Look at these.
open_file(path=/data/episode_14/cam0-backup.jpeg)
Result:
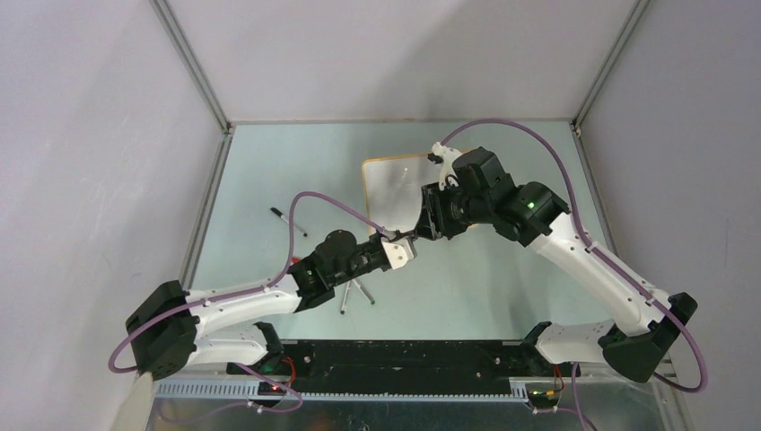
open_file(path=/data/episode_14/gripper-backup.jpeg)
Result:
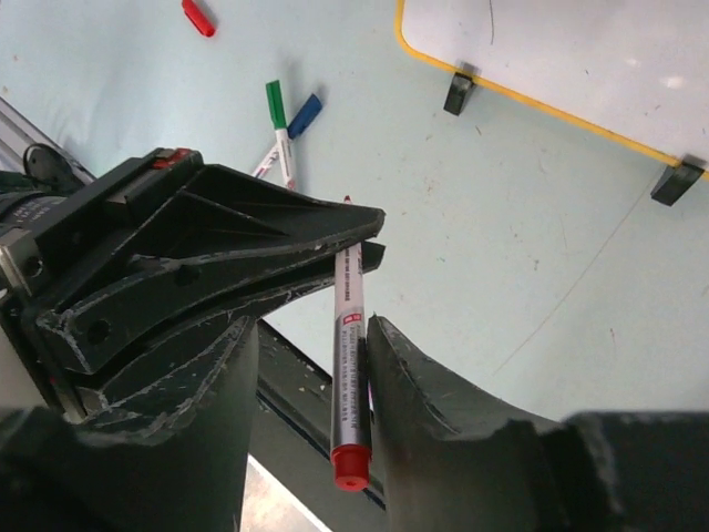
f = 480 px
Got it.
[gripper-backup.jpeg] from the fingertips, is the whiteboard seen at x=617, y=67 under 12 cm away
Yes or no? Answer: no
